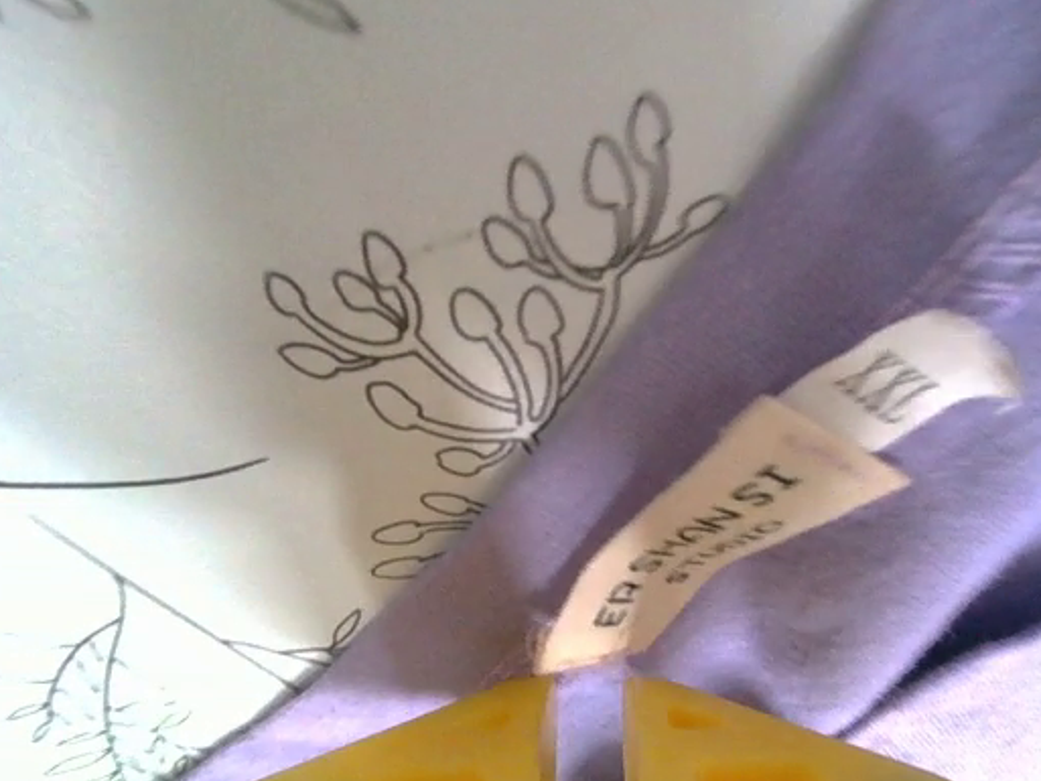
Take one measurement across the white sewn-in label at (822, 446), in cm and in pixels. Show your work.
True size ~ 4.8 cm
Edges: (560, 612), (992, 340)
Apparent size = sqrt((992 - 560)**2 + (612 - 340)**2) = 510 px
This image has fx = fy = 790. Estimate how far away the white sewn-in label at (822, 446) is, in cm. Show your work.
Distance = focal length * true size / apparent size = 790 * 4.8 / 510 = 7.4 cm
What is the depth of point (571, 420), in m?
0.070
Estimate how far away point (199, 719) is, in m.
0.096
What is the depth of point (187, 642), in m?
0.085
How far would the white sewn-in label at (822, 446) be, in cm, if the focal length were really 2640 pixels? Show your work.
Distance = focal length * true size / apparent size = 2640 * 4.8 / 510 = 24.8 cm
